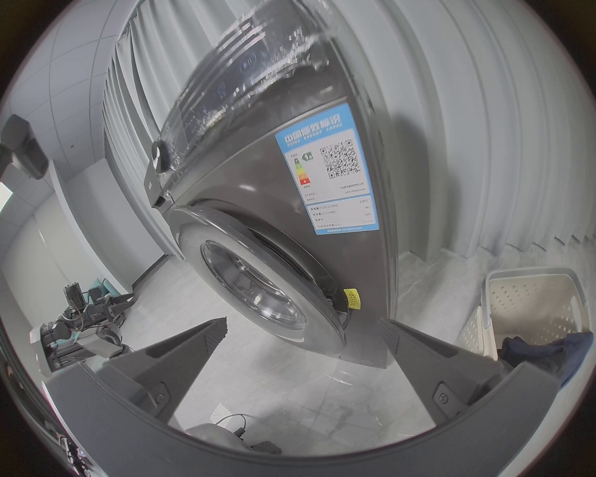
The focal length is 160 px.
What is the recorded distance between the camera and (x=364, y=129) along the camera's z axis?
0.324 ft

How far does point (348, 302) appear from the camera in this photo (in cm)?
23.4

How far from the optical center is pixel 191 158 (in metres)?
0.180

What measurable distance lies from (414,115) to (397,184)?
0.923 ft

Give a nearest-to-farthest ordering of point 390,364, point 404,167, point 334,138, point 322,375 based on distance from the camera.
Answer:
point 334,138 → point 390,364 → point 322,375 → point 404,167

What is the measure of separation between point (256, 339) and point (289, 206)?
83.0 cm

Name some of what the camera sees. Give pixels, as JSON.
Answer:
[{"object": "cream perforated laundry basket", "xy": [534, 298]}, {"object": "cable", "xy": [242, 429]}]

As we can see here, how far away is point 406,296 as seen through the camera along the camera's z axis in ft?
2.045

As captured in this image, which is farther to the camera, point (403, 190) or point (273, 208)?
point (403, 190)

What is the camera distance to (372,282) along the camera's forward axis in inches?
7.35

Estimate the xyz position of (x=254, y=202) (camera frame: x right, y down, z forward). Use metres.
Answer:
(-0.053, -0.044, 0.188)

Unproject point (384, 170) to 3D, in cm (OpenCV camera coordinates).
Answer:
(7.5, -5.9, 12.4)

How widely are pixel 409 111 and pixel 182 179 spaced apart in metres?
0.689

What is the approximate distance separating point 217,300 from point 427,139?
1548mm

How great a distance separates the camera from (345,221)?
15.0cm

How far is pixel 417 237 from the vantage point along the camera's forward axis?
684 millimetres

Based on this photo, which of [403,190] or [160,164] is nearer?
[160,164]

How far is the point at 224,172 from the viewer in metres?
0.177
